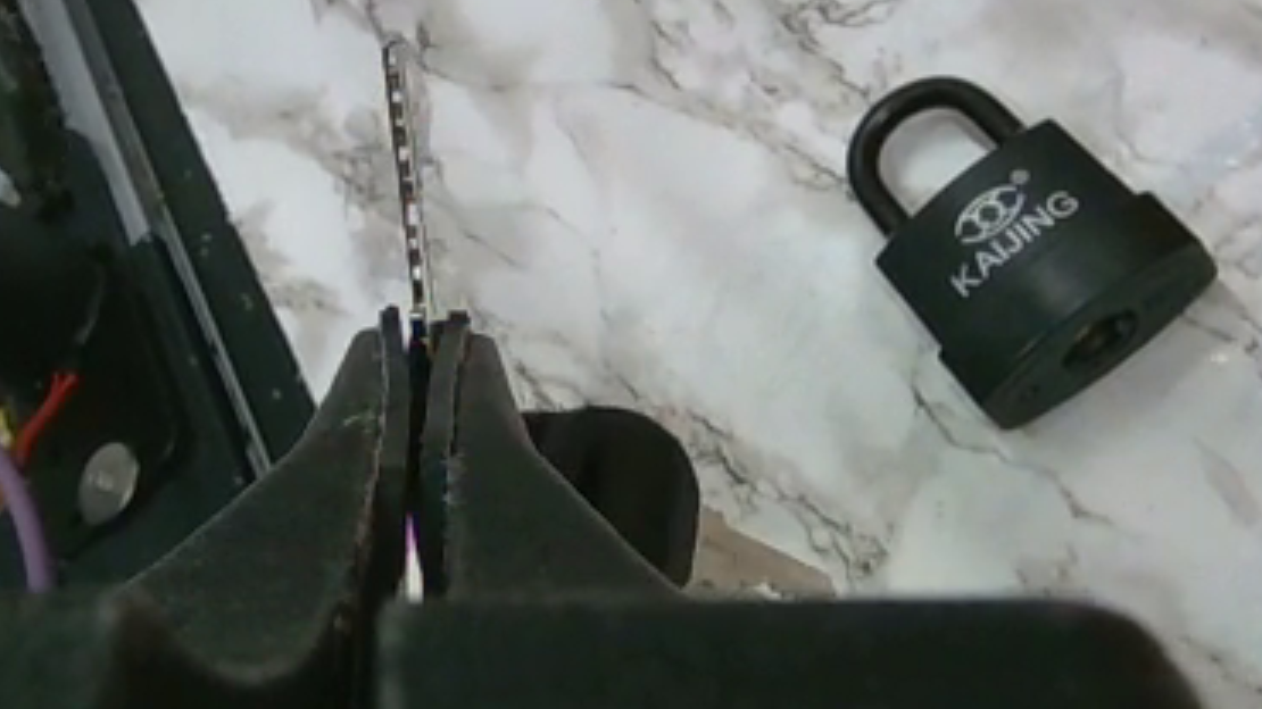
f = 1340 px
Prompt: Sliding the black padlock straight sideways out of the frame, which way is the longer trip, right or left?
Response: Left

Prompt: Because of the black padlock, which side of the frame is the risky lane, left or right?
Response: Right

